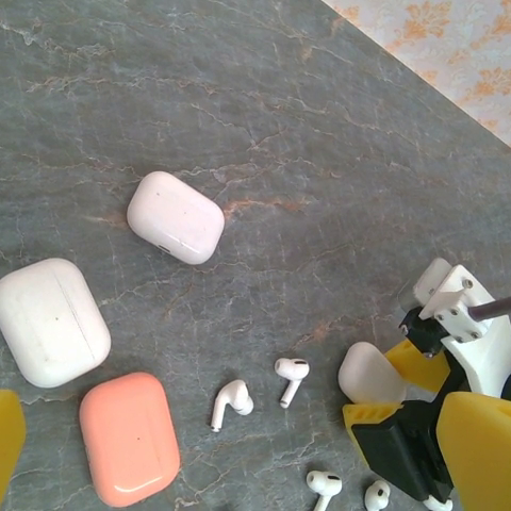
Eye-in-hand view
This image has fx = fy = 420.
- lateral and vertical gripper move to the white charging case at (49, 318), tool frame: 8.6 centimetres left, 4.1 centimetres down.
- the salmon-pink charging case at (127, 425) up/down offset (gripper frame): 9.2 centimetres down.
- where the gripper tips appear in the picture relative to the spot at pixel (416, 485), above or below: Above.
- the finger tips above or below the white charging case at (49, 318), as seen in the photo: Below.
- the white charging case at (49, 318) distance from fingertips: 13.5 centimetres.
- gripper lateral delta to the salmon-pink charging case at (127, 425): 5.0 centimetres left.
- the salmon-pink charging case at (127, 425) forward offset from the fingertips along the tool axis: 7.9 centimetres.
